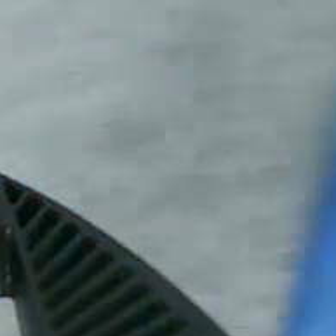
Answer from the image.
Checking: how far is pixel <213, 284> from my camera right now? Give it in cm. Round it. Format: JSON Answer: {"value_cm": 28}
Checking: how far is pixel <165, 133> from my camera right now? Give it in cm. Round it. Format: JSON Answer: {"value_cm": 26}
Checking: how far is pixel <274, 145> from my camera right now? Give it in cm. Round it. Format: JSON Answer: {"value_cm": 26}
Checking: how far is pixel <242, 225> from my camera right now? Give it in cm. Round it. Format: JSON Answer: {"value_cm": 27}
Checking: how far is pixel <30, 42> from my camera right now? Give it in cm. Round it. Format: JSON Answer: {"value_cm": 24}
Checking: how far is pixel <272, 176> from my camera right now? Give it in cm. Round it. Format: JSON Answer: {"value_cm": 27}
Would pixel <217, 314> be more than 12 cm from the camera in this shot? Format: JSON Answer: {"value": true}
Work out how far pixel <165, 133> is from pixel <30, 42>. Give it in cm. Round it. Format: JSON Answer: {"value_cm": 5}
